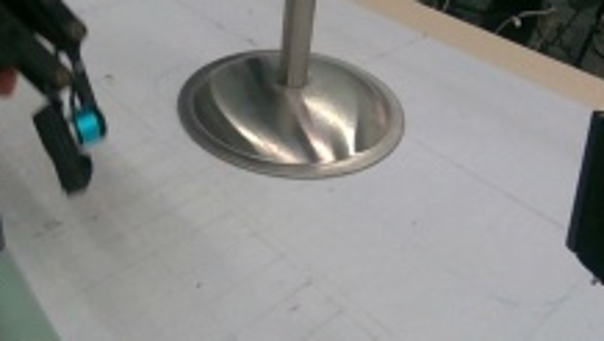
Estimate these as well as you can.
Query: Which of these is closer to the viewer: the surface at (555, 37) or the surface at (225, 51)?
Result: The surface at (225, 51).
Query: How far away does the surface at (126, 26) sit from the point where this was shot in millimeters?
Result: 469 millimeters.
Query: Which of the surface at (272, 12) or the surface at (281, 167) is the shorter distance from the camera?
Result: The surface at (281, 167).
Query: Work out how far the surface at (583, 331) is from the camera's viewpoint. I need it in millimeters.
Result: 286 millimeters.
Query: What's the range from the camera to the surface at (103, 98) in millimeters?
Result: 386 millimeters.
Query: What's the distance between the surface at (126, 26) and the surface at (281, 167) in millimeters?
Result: 214 millimeters.
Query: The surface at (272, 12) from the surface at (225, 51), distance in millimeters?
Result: 86 millimeters.
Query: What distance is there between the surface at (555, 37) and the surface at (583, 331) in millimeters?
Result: 1630 millimeters.
